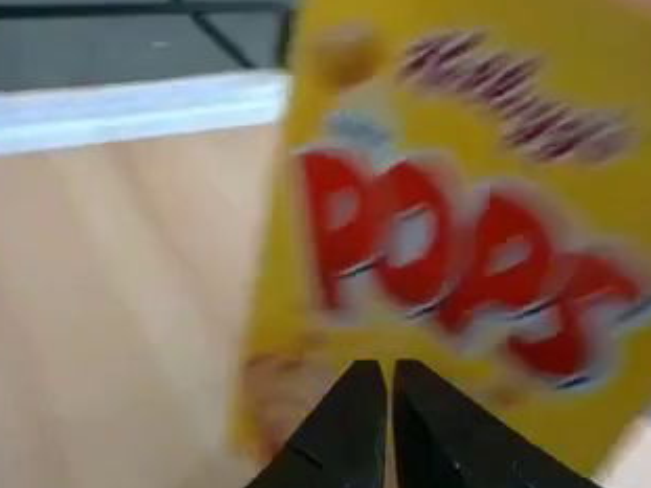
What's the range from the camera to the point at (237, 484)? Use cm.
approx. 15.4 cm
Compute the depth difference, the point at (160, 220) minus the point at (15, 271). Use cm.
approx. 3.0 cm
What is the depth value of the point at (111, 277)? Use cm.
approx. 20.2 cm
the depth at the point at (331, 342)? Use cm.
approx. 13.1 cm
Which would the camera see as farther away: the point at (333, 300) or the point at (346, 455)?
the point at (333, 300)
